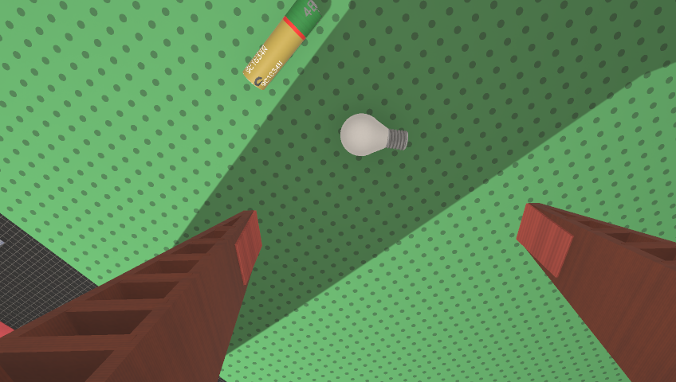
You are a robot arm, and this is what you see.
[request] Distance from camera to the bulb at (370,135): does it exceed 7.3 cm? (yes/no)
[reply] Yes
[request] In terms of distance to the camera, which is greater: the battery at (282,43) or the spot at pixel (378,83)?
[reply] The spot at pixel (378,83)
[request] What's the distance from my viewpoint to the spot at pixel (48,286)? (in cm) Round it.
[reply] Approx. 119 cm
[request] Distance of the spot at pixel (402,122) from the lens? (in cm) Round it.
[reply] Approx. 17 cm
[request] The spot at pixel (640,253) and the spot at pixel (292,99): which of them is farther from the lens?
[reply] The spot at pixel (292,99)
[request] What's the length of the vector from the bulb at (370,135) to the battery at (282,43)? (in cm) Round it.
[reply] Approx. 7 cm
